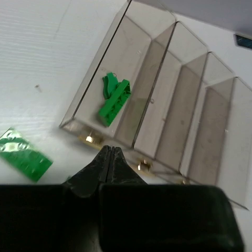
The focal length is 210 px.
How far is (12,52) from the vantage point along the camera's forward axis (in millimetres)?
249

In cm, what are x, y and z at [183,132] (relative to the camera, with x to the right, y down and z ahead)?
(8.4, 1.0, 30.4)

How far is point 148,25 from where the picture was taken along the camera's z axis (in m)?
0.363

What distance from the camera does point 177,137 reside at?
1.027ft

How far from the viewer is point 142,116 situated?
261 mm

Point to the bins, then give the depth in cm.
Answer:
(181, 99), 35.0 cm

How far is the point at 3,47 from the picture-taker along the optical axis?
24.4 cm

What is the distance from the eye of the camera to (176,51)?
1.273 feet

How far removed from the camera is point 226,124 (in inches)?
13.88

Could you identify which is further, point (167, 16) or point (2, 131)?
point (167, 16)

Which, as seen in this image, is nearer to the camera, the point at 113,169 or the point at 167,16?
the point at 113,169

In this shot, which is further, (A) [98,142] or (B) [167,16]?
(B) [167,16]

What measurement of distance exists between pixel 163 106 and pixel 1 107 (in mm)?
248

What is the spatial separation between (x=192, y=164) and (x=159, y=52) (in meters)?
0.200

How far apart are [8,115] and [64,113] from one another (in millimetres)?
66

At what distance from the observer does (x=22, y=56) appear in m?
0.254

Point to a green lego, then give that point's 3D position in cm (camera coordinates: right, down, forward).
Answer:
(114, 97), at (-1.6, -3.9, 28.3)

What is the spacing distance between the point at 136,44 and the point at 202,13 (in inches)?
7.72

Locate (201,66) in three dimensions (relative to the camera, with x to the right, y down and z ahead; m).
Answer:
(0.126, -0.100, 0.348)
